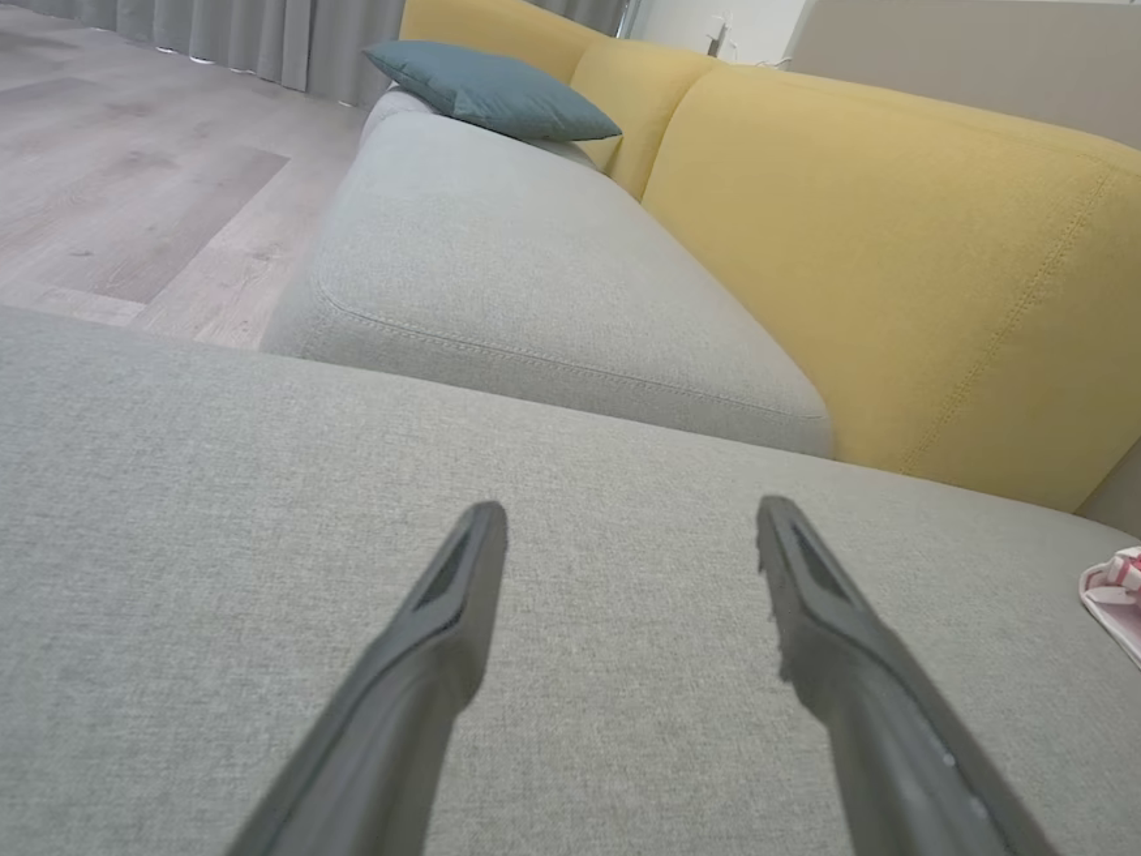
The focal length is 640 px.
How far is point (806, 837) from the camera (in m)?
0.195
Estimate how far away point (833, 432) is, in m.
0.759
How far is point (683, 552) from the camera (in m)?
0.296
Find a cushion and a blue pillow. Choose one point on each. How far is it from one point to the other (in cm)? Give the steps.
Cushion: at (497, 281), depth ≈ 59.6 cm
Blue pillow: at (490, 91), depth ≈ 143.0 cm
Offset in the image plane ≈ 69.8 cm
Depth offset = 143.0 - 59.6 = 83.4 cm
Distance = √(offset in the image plane² + depth offset²) = √(69.8² + 83.4²) = 108.8 cm
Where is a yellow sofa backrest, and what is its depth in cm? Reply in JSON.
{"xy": [983, 268], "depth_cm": 61.4}
